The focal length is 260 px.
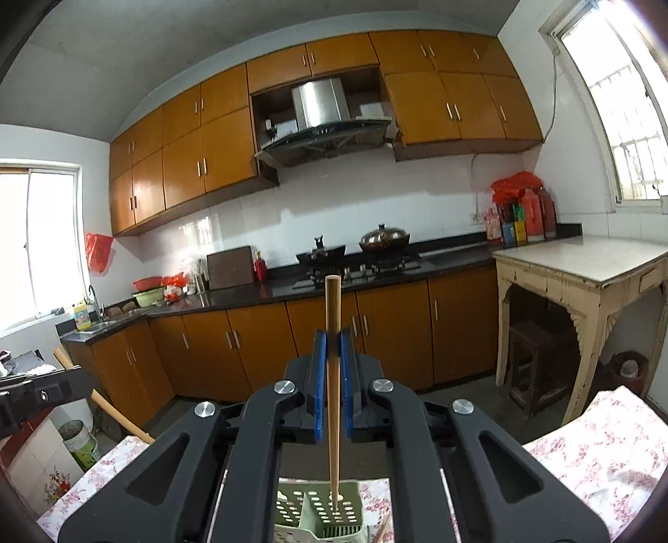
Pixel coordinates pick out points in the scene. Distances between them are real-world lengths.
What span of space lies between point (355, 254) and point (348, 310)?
560 mm

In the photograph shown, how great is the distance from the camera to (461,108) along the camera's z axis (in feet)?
4.128

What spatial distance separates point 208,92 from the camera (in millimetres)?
1425

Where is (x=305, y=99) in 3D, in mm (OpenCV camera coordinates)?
(-187, -1129, 1420)

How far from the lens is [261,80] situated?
1.381m

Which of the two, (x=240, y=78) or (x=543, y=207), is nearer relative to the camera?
(x=543, y=207)

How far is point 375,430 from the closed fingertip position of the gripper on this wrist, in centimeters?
6.6

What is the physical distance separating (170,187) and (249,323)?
1.186m

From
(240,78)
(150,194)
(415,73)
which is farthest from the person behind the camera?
(150,194)

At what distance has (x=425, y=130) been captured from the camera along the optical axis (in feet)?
4.328

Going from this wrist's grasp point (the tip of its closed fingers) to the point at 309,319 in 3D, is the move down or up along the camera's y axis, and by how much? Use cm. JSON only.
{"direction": "down", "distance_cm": 22.1}

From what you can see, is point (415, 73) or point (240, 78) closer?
point (415, 73)

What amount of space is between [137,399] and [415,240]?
228.9cm

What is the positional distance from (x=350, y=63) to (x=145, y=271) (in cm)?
262.1

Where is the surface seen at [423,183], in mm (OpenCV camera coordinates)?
(652, -639, 1719)

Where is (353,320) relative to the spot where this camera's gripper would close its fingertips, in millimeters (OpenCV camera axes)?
(102, 221, 1211)

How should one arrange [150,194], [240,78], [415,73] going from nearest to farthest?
1. [415,73]
2. [240,78]
3. [150,194]

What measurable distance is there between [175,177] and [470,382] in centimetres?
245.8

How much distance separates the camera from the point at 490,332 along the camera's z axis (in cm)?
126.1

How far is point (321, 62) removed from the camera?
132.0 cm

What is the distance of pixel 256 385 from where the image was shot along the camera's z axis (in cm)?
148.3

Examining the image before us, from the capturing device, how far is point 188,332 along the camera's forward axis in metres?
1.480

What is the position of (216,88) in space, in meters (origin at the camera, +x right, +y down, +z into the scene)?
(-0.870, -1.357, 1.415)

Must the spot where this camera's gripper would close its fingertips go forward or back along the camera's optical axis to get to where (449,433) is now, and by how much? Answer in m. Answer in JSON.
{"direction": "back", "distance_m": 0.071}

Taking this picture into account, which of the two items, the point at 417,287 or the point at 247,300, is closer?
the point at 417,287

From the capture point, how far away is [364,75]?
1413 millimetres

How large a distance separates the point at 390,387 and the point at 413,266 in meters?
1.388
